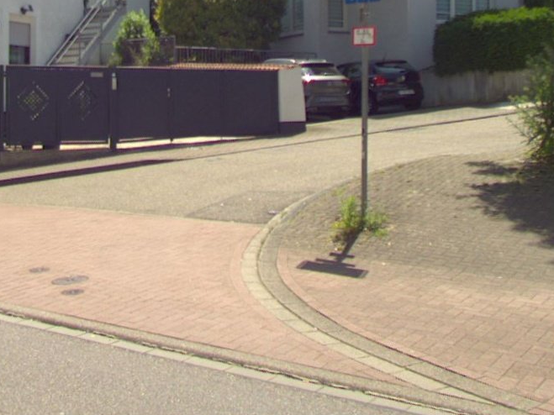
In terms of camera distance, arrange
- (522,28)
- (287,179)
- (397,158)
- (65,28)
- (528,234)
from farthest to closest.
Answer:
(522,28) → (65,28) → (397,158) → (287,179) → (528,234)

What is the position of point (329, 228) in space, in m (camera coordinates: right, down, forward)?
(0.53, 0.20, 9.56)

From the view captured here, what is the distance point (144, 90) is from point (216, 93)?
1.68 metres

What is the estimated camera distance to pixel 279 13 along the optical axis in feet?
88.5

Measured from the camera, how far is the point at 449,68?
77.1 feet

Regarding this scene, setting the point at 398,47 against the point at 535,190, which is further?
the point at 398,47

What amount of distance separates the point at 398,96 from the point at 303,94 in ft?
14.6

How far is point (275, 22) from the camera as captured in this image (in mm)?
27114

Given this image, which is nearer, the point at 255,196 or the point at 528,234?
the point at 528,234

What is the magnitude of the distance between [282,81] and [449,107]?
6.95 m

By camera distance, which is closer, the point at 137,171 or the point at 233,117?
the point at 137,171

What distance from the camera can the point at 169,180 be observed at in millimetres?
13944

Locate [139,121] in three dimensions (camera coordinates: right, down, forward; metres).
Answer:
(-2.76, -1.66, 16.78)

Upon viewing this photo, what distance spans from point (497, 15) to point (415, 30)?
97.8 inches

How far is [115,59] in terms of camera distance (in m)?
31.3

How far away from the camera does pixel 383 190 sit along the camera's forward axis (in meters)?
11.2

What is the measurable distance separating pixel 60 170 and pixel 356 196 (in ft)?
22.0

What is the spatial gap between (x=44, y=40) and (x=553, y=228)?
569 inches

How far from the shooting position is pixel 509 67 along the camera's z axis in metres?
22.5

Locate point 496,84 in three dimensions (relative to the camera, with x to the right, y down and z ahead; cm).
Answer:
(542, -308, 2261)

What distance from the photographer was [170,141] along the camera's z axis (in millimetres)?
17264

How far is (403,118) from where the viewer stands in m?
22.2

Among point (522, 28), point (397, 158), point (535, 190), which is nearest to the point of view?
point (535, 190)
